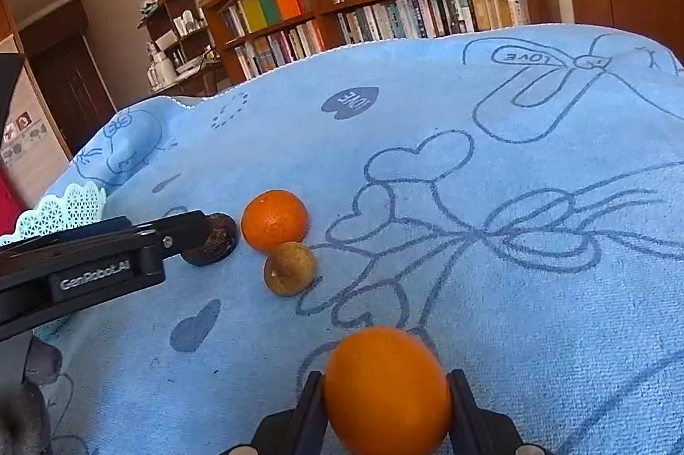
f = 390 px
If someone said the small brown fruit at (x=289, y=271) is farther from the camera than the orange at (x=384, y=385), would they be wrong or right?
right

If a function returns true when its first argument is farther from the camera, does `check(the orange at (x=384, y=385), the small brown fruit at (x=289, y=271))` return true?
no

